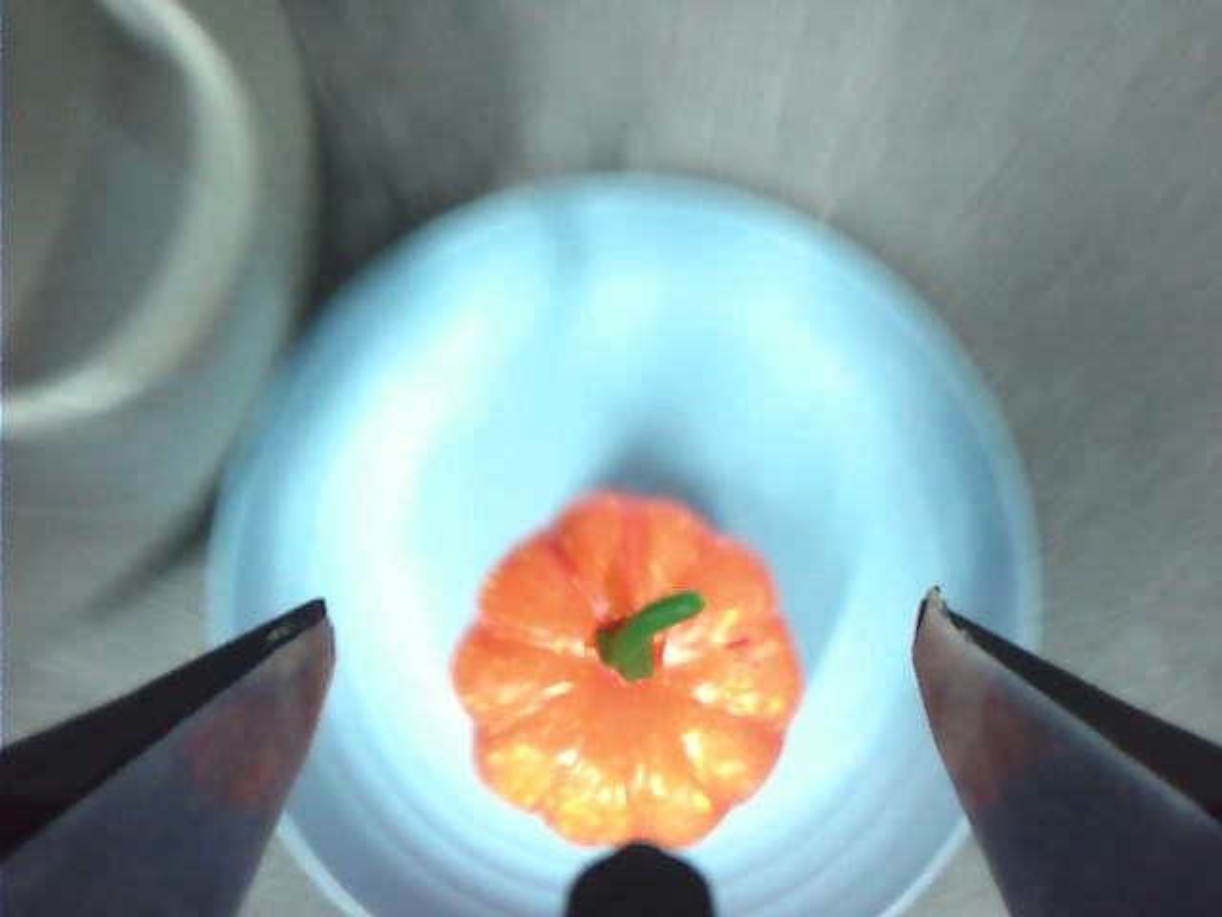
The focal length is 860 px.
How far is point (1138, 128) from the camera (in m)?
0.24
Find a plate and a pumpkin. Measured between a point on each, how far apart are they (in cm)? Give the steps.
Plate: pixel (634, 333), depth: about 24.0 cm
Pumpkin: pixel (631, 673), depth: about 17.9 cm
Gap in the image plane: about 8.0 cm
Depth gap = 24.0 - 17.9 = 6.1 cm
Distance = sqrt(gap in the image plane^2 + depth gap^2) = sqrt(8.0^2 + 6.1^2) = 10.1 cm
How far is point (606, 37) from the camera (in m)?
0.25
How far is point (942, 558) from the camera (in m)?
0.23
